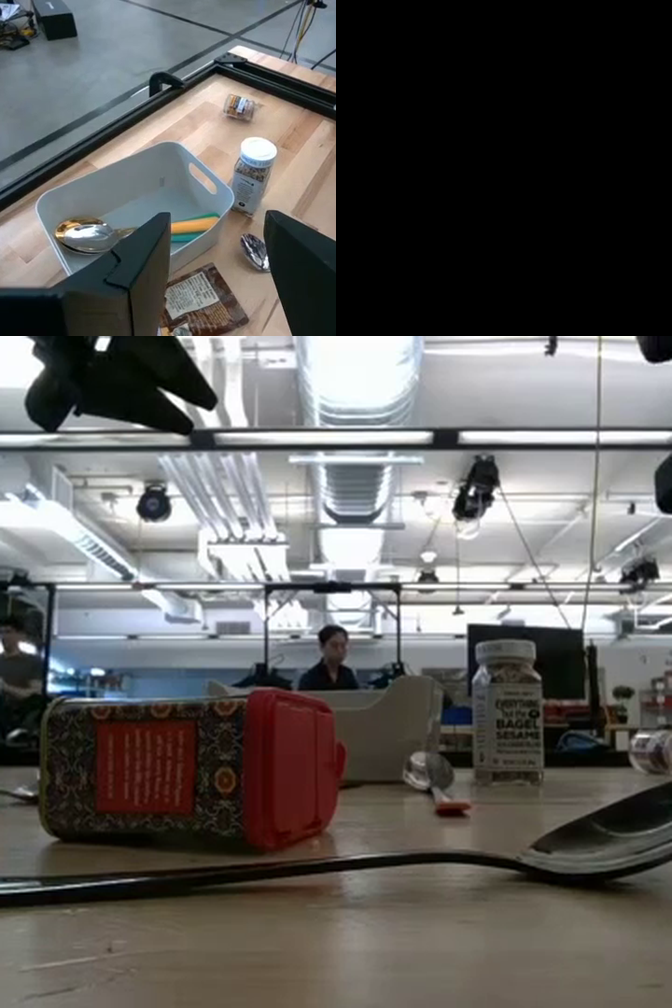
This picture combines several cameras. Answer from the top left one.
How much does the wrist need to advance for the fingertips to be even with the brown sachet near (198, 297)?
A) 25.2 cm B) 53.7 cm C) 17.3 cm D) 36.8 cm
C) 17.3 cm
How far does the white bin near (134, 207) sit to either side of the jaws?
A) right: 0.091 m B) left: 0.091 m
B) left: 0.091 m
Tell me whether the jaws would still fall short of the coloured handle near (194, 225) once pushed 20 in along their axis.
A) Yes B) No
B) No
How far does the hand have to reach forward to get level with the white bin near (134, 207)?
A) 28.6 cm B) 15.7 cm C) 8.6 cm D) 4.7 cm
A) 28.6 cm
